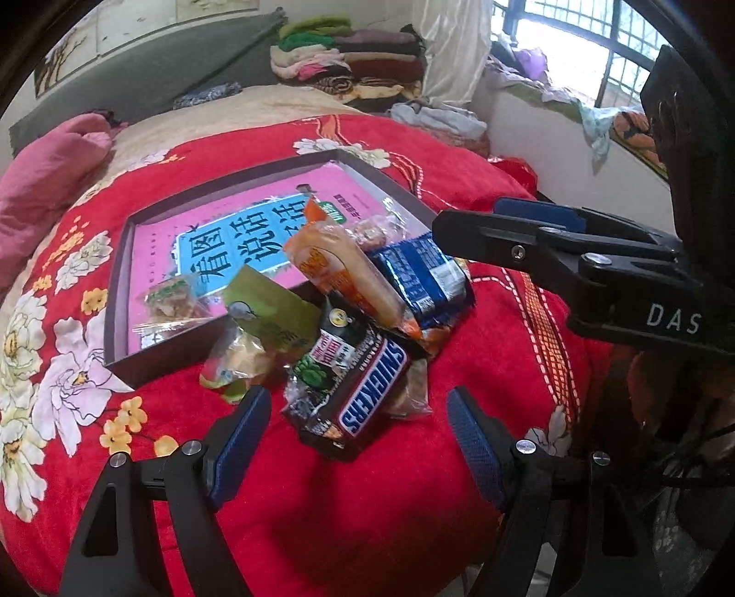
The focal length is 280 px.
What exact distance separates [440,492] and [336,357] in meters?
0.104

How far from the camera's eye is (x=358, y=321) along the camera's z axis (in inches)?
6.56

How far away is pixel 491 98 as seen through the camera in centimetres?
123.7

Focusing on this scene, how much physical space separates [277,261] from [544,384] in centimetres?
24.4

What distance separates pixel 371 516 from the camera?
13.0 centimetres

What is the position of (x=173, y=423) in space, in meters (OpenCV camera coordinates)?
(-0.121, 0.070, 0.144)

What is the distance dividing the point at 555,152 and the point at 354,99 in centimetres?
117.4

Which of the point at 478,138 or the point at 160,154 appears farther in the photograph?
the point at 478,138

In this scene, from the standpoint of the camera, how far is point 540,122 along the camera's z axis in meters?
1.075

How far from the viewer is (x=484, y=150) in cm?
133.0

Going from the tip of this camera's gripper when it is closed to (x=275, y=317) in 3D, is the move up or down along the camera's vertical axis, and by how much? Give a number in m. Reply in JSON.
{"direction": "up", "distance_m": 0.033}

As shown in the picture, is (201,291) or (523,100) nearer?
(201,291)

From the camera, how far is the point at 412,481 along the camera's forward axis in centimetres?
14.4

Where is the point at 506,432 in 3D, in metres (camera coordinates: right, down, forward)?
(0.048, 0.039, 0.079)

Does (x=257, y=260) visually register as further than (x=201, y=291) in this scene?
Yes

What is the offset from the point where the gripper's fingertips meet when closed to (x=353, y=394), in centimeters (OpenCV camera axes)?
(-0.4, 0.7, 1.5)

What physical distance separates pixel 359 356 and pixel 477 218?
0.302 ft

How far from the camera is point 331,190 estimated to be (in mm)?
318

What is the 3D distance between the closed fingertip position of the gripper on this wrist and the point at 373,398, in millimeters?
21

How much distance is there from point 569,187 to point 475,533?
1.696m

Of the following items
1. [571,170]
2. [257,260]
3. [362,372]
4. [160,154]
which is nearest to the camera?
[362,372]

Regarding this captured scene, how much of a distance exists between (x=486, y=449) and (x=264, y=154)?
1.637ft

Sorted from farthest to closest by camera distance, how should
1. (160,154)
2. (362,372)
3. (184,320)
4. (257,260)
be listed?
(160,154) > (257,260) > (184,320) > (362,372)

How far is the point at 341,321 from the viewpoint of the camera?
0.165 meters

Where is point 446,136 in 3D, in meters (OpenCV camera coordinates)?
(0.432, -0.905, 1.192)

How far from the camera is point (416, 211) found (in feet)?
0.883

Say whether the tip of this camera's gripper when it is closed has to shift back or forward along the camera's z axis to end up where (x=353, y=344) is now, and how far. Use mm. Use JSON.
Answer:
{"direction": "forward", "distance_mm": 33}
